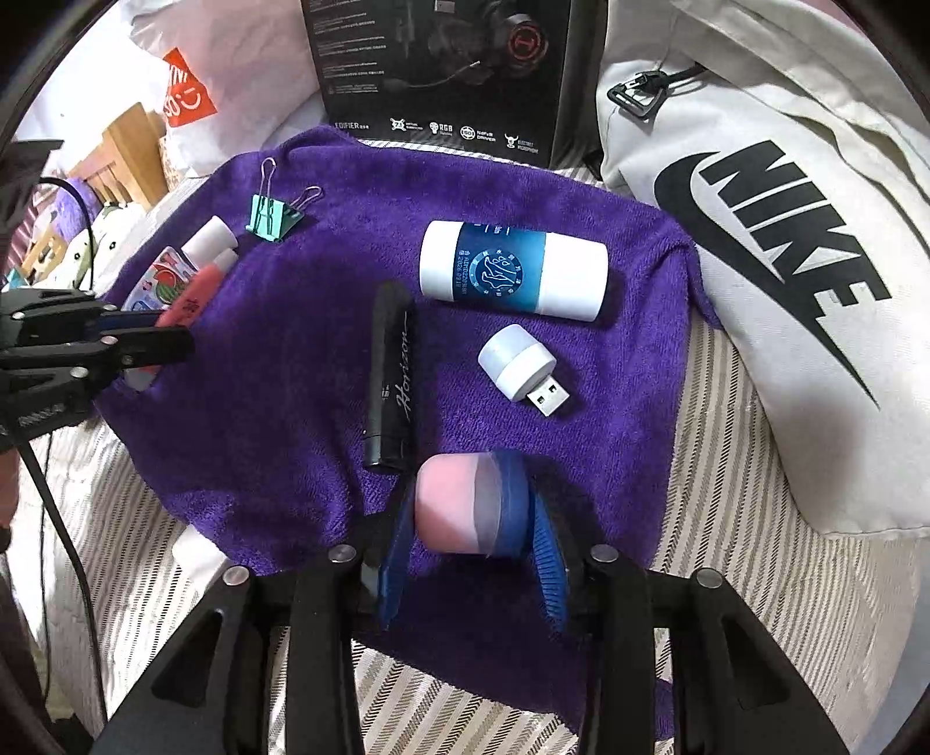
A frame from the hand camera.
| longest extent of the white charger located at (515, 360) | 3.4 centimeters |
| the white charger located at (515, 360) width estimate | 2.2 centimeters |
